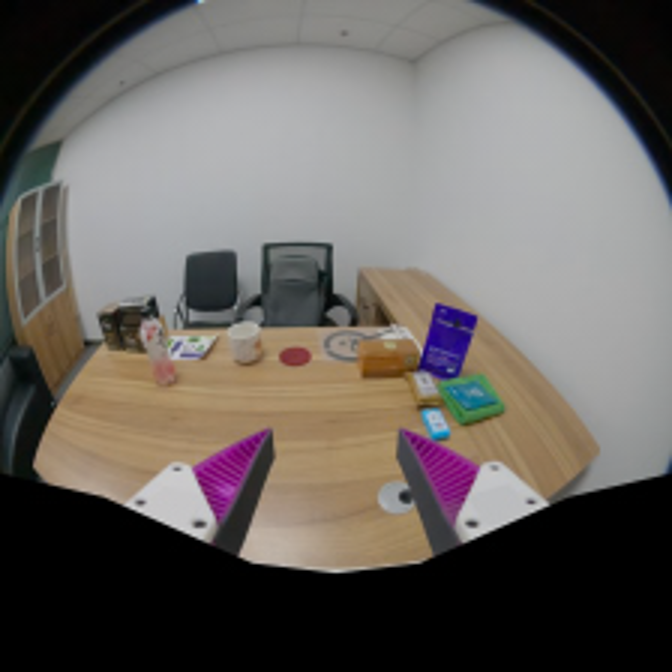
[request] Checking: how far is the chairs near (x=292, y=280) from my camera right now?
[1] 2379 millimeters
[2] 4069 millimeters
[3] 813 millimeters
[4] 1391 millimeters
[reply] 4
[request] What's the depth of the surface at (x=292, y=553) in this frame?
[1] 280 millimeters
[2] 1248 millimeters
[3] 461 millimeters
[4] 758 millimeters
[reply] 1
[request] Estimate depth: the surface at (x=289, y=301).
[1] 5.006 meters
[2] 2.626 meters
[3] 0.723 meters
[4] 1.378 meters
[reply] 4
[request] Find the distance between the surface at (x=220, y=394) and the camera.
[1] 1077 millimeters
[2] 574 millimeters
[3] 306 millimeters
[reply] 2
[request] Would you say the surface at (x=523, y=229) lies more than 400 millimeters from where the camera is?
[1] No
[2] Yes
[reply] 2
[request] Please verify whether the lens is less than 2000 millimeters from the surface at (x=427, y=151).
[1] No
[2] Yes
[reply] 2
